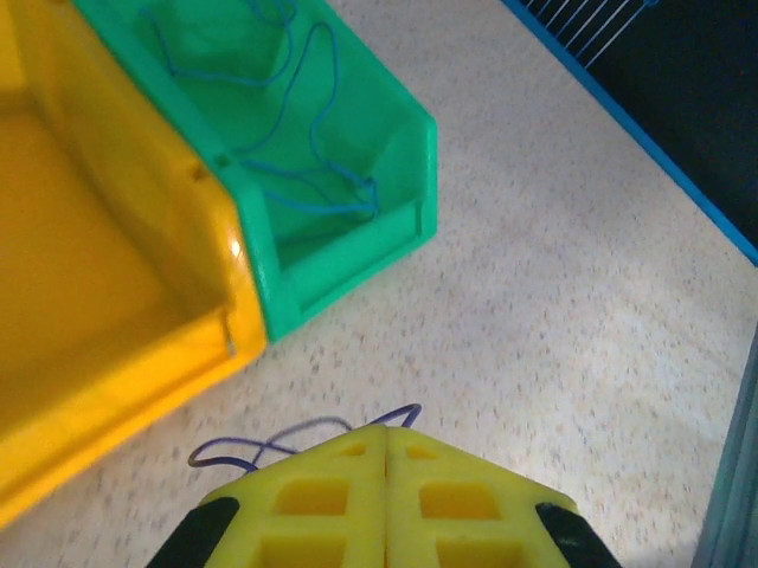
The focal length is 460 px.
1. In a left-to-right mirrored copy of this picture, which half holds the part of the yellow bin near x=130, y=310: left or right?
Right
2. Swinging the camera to the right, is the teal tray near x=180, y=47 lost from view earlier or later than the middle of the current shot?
Earlier
3. Is the yellow bin near x=130, y=310 farther from the right or left edge of the photo?
Right
